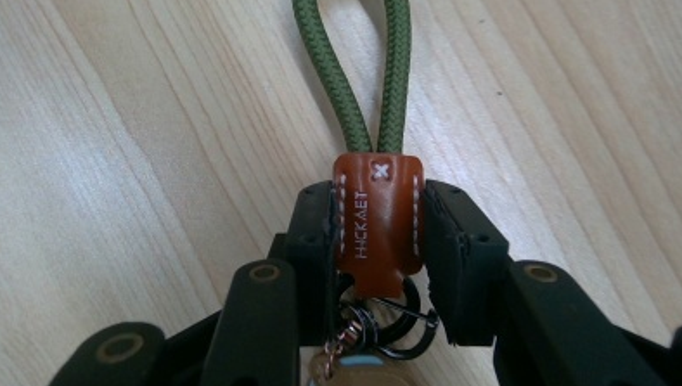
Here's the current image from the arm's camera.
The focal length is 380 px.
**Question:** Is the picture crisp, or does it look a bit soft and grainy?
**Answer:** A bit soft and grainy

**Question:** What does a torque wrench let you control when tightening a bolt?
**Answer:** How much torque is applied

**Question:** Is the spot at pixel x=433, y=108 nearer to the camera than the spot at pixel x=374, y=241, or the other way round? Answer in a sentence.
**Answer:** Of the spot at pixel x=433, y=108 and the spot at pixel x=374, y=241, the one nearer the lens is the spot at pixel x=374, y=241.

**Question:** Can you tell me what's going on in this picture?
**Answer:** A black two-fingered gripper is holding the brown leather part of a keychain with a green cord loop and metal rings, above a pale wood-grain surface.

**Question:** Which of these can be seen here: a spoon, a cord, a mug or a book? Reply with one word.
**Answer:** Cord

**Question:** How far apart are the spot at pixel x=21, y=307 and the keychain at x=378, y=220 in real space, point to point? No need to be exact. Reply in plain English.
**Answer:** Straight-line distance, the spot at pixel x=21, y=307 to the keychain at x=378, y=220: 0.12 m.

